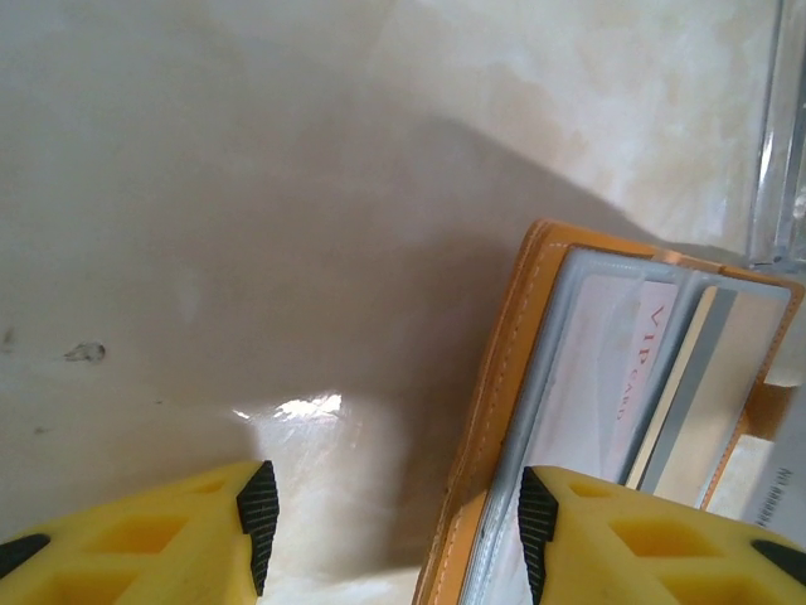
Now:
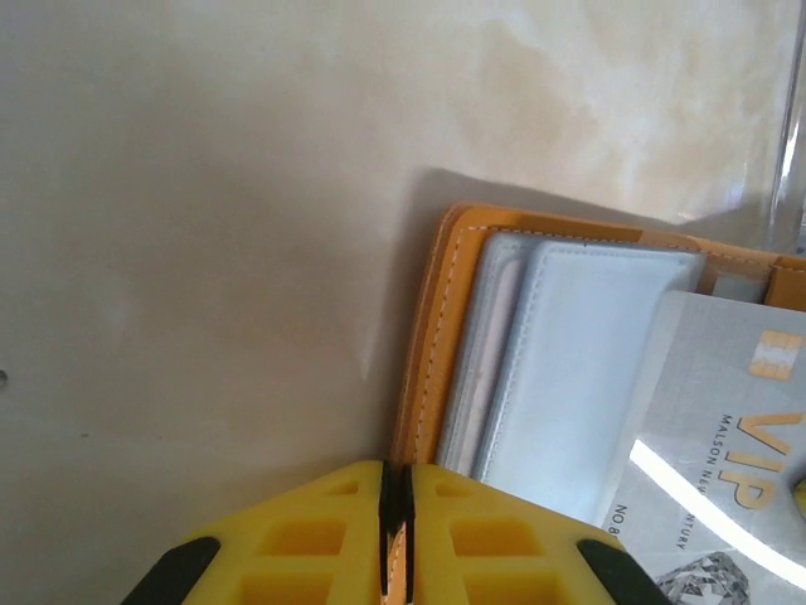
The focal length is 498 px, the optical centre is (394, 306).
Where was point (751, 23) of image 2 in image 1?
[724, 58]
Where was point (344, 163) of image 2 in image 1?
[374, 180]
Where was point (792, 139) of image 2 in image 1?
[766, 158]
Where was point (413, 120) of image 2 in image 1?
[432, 144]
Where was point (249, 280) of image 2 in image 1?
[295, 276]
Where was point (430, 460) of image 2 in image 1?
moved
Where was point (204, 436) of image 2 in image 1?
[253, 408]
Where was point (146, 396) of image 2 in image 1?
[209, 371]
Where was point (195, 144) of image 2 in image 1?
[258, 165]
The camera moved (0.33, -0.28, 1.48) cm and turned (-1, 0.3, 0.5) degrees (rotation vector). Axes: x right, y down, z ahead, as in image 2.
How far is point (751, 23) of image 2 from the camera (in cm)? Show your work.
Same point in image 1: (724, 58)
Lens distortion: small
Corrected for the turn = (724, 58) rotated by (1, -0.3, -0.5) degrees = (721, 45)
Disparity in x = 721 - 751 = -30 px
Pixels from centre = 721 - 394 = 327 px
Depth = (focal length * move right - pixels from centre * move ahead) / disparity = (498 * 0.33 - 327 * 1.48) / (-30) = (164.34 - 483.96) / (-30) = -319.62 / (-30) = 10.7 cm
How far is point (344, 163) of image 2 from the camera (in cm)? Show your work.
Same point in image 1: (374, 180)
Lens distortion: small
Corrected for the turn = (374, 180) rotated by (1, -0.3, -0.5) degrees = (370, 171)
Disparity in x = 370 - 344 = 26 px
Pixels from centre = 370 - 394 = -24 px
Depth = (focal length * move right - pixels from centre * move ahead) / disparity = (498 * 0.33 - (-24) * 1.48) / 26 = (164.34 - (-35.52)) / 26 = 199.86 / 26 = 7.7 cm
